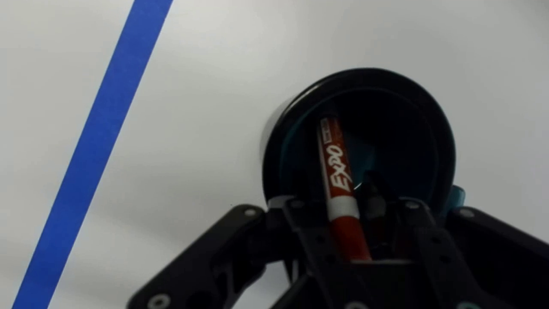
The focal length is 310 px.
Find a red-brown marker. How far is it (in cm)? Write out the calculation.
Pixel: (345, 228)
Endpoints: (325, 193), (353, 187)
Span in pixels = √((353 − 325)² + (193 − 187)²) = 29 px
Physical span ≈ 1.5 cm
Depth = focal length × physical span / span in pixels = 310 × 1.5 / 29 = 16.0 cm
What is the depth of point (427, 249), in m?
0.09
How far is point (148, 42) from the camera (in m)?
0.22
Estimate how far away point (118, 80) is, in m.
0.23
